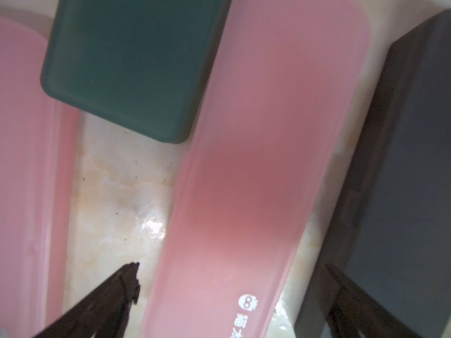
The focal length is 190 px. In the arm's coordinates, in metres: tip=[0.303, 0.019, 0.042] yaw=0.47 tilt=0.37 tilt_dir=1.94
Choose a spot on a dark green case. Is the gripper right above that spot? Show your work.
Dark green case: at (128, 63)
Where the gripper would land: (225, 252)
Error right in the picture ≈ -0.046 m
Error up in the picture ≈ 0.097 m
Picture right, in the arm's axes = (cos(yaw), sin(yaw)) = (cos(0.47), sin(0.47)) = (0.892, 0.453)
Picture up, in the arm's axes = (-sin(yaw), cos(yaw)) = (-0.453, 0.892)
Move = error right × picture right + error up × picture up = -0.046 × (0.892, 0.453) + 0.097 × (-0.453, 0.892) = (-0.085, 0.066) m
New position = tip + move = (0.303, 0.019) + (-0.085, 0.066) = (0.218, 0.085) m
Length of the move = √((-0.085)² + 0.066²) = 0.108 m
Lined up (within 0.02 m)? 0.108 ≥ 0.02, so no
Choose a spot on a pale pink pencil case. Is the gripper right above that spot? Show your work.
Pale pink pencil case: at (260, 175)
Where the gripper would land: (225, 252)
Error right in the picture ≈ 0.021 m
Error up in the picture ≈ 0.044 m
Picture right, in the arm's axes = (cos(yaw), sin(yaw)) = (cos(0.47), sin(0.47)) = (0.892, 0.453)
Picture up, in the arm's axes = (-sin(yaw), cos(yaw)) = (-0.453, 0.892)
Move = error right × picture right + error up × picture up = 0.021 × (0.892, 0.453) + 0.044 × (-0.453, 0.892) = (-0.001, 0.049) m
New position = tip + move = (0.303, 0.019) + (-0.001, 0.049) = (0.302, 0.068) m
Length of the move = √((-0.001)² + 0.049²) = 0.049 m
Lined up (within 0.02 m)? 0.049 ≥ 0.02, so no
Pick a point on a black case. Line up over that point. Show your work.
Black case: at (437, 146)
Where the gripper would land: (225, 252)
Error right in the picture ≈ 0.108 m
Error up in the picture ≈ 0.060 m
Picture right, in the arm's axes = (cos(yaw), sin(yaw)) = (cos(0.47), sin(0.47)) = (0.892, 0.453)
Picture up, in the arm's axes = (-sin(yaw), cos(yaw)) = (-0.453, 0.892)
Move = error right × picture right + error up × picture up = 0.108 × (0.892, 0.453) + 0.060 × (-0.453, 0.892) = (0.069, 0.102) m
New position = tip + move = (0.303, 0.019) + (0.069, 0.102) = (0.372, 0.121) m
Length of the move = √(0.069² + 0.102²) = 0.123 m
Lined up before the move (within 0.02 m)? 0.123 ≥ 0.02, so no
